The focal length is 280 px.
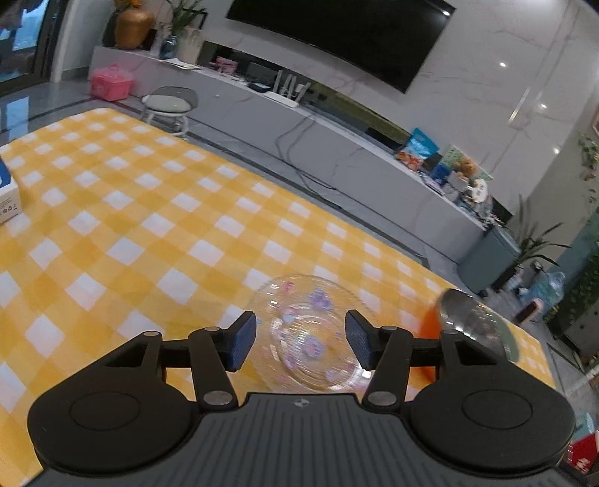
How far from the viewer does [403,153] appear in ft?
4.987

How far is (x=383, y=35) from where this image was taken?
1123 mm

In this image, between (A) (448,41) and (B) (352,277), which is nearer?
(B) (352,277)

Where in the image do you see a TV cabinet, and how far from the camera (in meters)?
[337,150], 1.420 meters

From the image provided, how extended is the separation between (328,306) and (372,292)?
0.079 metres

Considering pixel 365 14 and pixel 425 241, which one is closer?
pixel 365 14

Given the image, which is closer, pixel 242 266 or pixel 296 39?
pixel 242 266

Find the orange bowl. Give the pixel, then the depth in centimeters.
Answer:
(467, 326), 28.2 centimeters

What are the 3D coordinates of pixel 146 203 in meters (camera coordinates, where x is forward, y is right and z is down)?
(0.273, -0.169, -0.052)

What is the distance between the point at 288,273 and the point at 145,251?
0.147 m

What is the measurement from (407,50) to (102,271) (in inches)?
64.08

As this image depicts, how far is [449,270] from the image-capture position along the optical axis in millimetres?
1471

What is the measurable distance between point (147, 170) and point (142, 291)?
0.627ft

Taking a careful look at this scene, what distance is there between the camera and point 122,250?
217 millimetres

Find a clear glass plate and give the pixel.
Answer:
(305, 333)

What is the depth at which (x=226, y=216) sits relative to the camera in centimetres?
31.8

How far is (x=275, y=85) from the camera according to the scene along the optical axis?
144.5 cm

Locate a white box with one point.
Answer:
(8,195)

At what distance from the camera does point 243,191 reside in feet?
1.221

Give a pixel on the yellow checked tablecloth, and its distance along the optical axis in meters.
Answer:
(150, 224), 0.254 meters

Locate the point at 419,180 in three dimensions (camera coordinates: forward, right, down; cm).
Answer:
(145.2, 68.0, -39.9)

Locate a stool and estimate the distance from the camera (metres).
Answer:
(168,105), 1.026 metres

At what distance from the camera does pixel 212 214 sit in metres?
0.309
